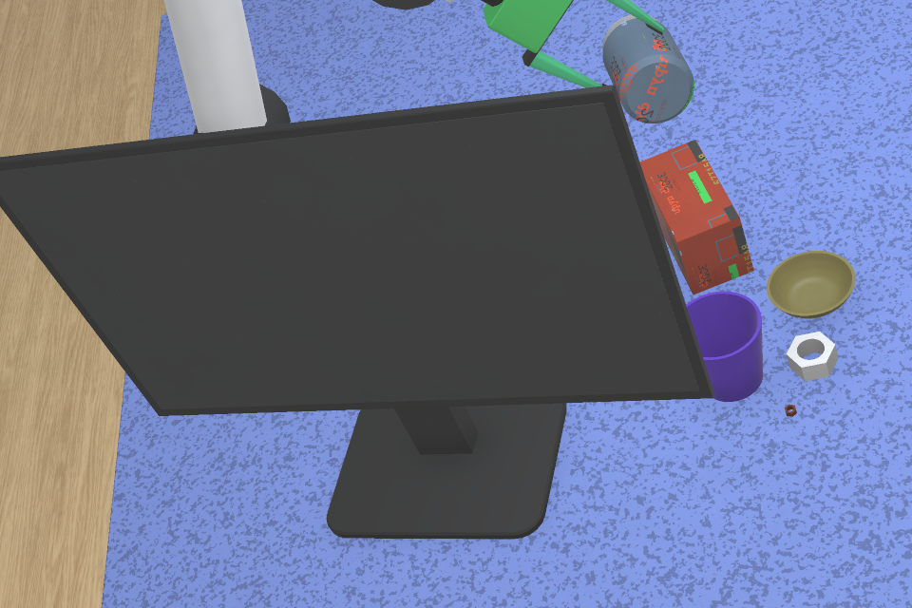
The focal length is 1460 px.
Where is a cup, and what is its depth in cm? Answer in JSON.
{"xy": [725, 335], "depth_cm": 136.3}
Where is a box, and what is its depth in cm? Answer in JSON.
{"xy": [696, 218], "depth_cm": 140.7}
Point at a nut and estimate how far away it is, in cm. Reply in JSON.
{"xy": [809, 347], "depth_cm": 134.4}
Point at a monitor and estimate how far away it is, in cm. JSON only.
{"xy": [382, 289], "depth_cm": 121.4}
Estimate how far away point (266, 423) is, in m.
1.52
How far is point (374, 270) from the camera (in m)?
1.20
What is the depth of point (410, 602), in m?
1.31
